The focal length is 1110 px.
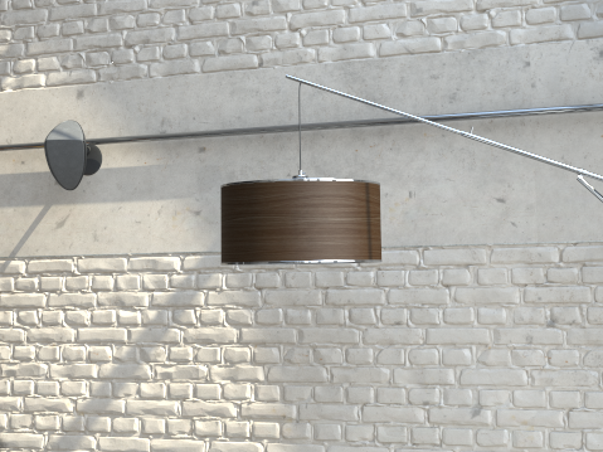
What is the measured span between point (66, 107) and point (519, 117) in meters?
2.11

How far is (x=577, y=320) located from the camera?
4.22m

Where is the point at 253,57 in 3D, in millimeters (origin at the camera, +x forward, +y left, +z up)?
(4788, 207, 730)

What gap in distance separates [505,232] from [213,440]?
5.01 feet

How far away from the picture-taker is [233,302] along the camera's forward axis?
479 centimetres

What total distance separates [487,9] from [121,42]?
1.70 metres

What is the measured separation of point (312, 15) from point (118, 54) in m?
0.96

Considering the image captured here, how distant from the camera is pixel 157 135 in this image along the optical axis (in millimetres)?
4897

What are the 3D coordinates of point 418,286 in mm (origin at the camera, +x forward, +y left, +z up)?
(4469, -468, -239)

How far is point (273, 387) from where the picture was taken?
185 inches

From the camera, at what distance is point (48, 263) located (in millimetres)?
5156

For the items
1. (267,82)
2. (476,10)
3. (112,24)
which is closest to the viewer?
(476,10)

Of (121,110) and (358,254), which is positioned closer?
(358,254)

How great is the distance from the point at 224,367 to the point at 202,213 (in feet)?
2.16

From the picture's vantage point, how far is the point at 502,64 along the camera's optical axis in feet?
14.3

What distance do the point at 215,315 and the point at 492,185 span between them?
4.32 ft

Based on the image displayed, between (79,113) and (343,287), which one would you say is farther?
(79,113)

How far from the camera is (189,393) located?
485 centimetres

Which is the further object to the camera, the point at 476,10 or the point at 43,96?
the point at 43,96

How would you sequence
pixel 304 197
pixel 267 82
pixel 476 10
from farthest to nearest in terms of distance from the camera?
1. pixel 267 82
2. pixel 476 10
3. pixel 304 197

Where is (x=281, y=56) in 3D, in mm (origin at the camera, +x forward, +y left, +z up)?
(4737, 87, 728)

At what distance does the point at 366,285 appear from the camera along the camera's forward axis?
4.56 meters

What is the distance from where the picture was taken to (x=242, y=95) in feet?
15.8
